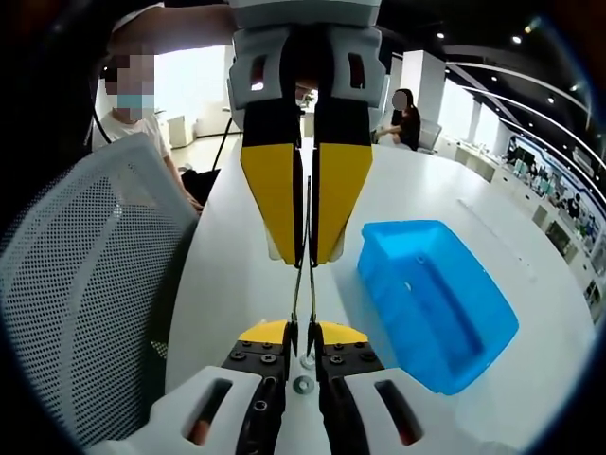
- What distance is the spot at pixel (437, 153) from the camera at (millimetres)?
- 2529 mm.
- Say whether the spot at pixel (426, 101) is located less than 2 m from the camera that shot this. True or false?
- False.
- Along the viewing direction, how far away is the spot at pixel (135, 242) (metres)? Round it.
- 0.16 m.
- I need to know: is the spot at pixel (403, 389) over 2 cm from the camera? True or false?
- True.
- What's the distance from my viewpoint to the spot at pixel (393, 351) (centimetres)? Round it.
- 14 cm.
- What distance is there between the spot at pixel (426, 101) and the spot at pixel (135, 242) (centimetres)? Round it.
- 444 cm.
